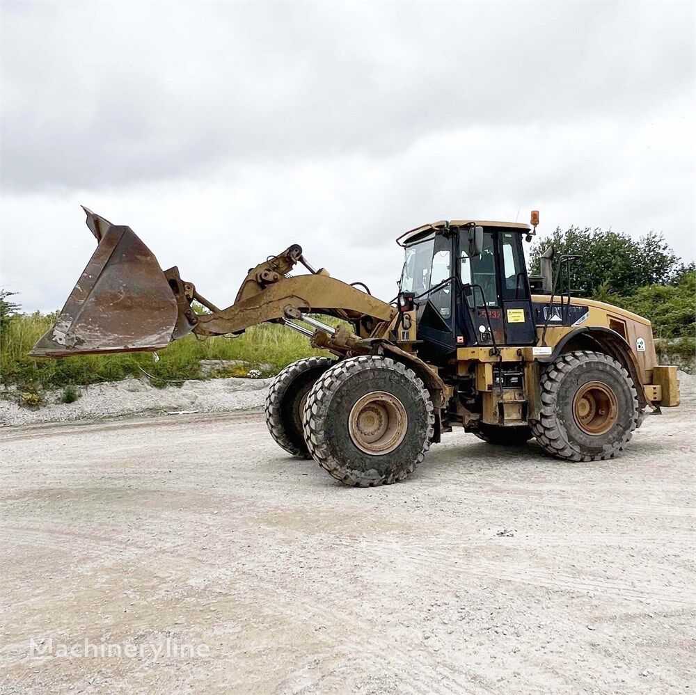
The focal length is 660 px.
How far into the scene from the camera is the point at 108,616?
349cm

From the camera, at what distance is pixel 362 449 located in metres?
6.42

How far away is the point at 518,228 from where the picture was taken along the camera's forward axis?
782 cm

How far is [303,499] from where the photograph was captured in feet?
19.6

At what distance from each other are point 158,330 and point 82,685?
11.2ft

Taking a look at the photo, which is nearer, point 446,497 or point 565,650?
point 565,650

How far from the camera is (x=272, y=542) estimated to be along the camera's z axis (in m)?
4.67

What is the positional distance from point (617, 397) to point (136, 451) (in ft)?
21.0

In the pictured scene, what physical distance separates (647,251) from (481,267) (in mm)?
20218

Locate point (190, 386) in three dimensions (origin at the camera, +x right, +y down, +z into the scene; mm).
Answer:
(-3742, 925, 15641)

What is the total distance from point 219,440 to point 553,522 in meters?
6.39

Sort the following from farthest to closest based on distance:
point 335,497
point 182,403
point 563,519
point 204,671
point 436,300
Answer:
point 182,403 → point 436,300 → point 335,497 → point 563,519 → point 204,671

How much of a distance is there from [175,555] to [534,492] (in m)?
3.28

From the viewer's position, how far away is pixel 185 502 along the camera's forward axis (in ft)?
19.7

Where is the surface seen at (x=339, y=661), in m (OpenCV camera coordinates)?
(-0.04, 1.41, 2.97)

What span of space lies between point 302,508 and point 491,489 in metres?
1.83

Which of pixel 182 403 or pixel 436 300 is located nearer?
pixel 436 300

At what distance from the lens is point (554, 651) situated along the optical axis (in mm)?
2986

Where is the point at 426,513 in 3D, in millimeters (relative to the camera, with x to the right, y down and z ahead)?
(635, 1348, 5340)

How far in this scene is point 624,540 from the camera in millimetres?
4520

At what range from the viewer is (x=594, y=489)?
6.08 metres

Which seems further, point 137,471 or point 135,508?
point 137,471

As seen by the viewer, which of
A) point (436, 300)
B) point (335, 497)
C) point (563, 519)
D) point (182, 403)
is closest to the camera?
point (563, 519)
